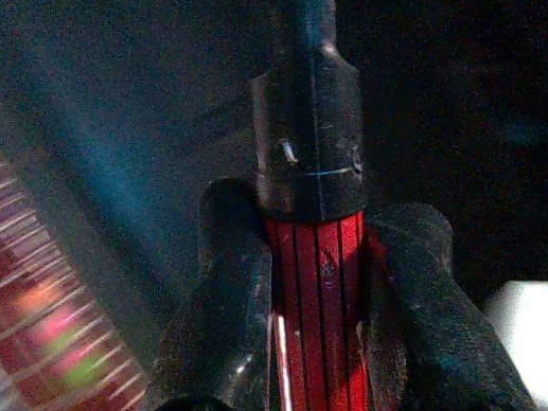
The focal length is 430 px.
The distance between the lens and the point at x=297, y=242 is 8.0 cm.
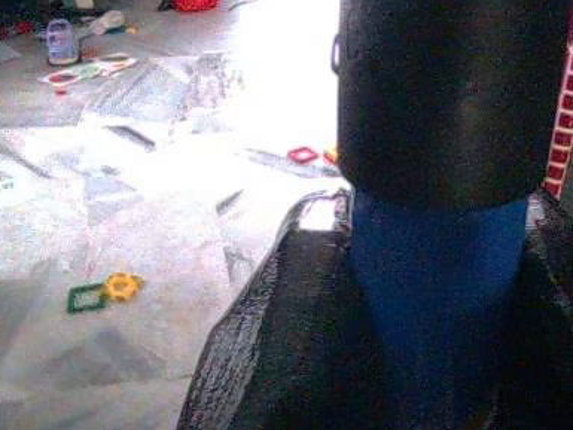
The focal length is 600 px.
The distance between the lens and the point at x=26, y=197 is 151.2 cm.
